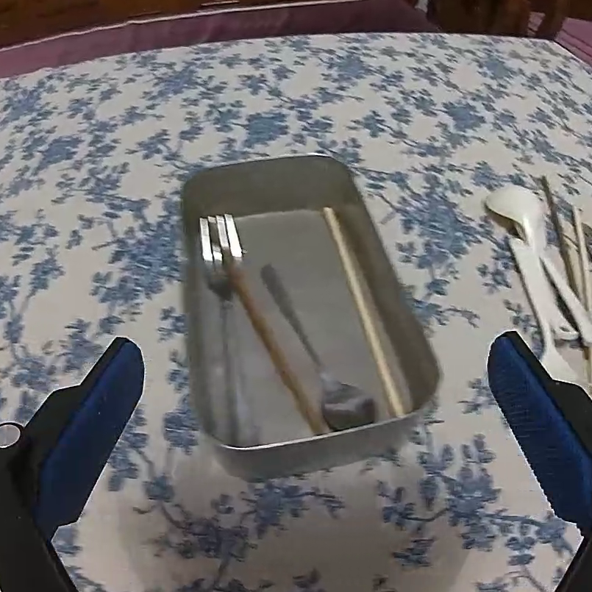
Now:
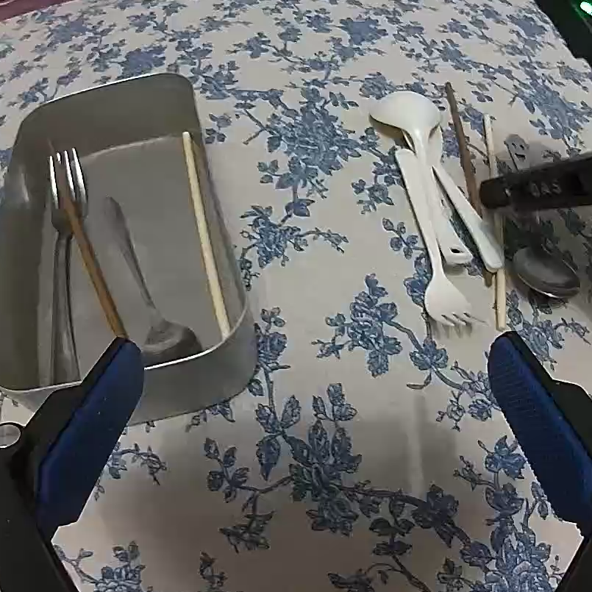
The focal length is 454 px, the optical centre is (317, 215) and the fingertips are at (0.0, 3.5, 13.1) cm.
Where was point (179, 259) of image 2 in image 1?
[343, 328]
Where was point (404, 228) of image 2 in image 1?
[520, 308]
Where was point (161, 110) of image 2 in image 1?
[312, 187]
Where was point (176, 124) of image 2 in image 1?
[323, 201]
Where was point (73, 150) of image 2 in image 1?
[227, 215]
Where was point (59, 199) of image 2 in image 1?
[223, 263]
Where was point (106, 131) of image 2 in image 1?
[260, 201]
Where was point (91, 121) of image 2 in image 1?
[249, 191]
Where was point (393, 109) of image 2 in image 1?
[506, 201]
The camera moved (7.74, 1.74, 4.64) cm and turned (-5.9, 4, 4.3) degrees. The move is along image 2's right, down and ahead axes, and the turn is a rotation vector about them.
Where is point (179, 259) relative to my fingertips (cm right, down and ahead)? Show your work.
Same point in image 1: (343, 328)
Lens distortion: small
Without the rotation = (343, 328) rotated by (5.9, -4, -4.3) degrees = (318, 278)
Shift in x = 318 − 179 = 139 px
Pixels from centre = 318 − 317 = 1 px
Depth = (focal length × move right − pixels from centre × move ahead) / shift = (454 × 7.74 − 1 × 4.64) / 139 = (3513.96 − 4.64) / 139 = 3509.32 / 139 = 25.2 cm
Right of the camera ≈ -7.9 cm
Down from the camera ≈ 2.5 cm
Offset = (right, down, depth) − fingertips = (-7.9, 2.5, 25.2) − (0.0, 3.5, 13.1) = (-7.9, -1.0, 12.1) cm
Would the fingertips close on that exact spot? no
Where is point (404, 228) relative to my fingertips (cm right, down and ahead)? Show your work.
Same point in image 1: (520, 308)
Lens distortion: too large to triangulate
Depth by eye ≈ 26.9 cm
Right of the camera = (x − centre x) × depth / focal length = (404 − 317) × 26.9 / 454 = 5.2 cm
Down from the camera = (y − centre y) × depth / focal length = (228 − 215) × 26.9 / 454 = 0.8 cm
Offset = (right, down, depth) − fingertips = (5.2, 0.8, 26.9) − (0.0, 3.5, 13.1) = (5.2, -2.7, 13.8) cm
Would the fingertips close on that exact spot? no
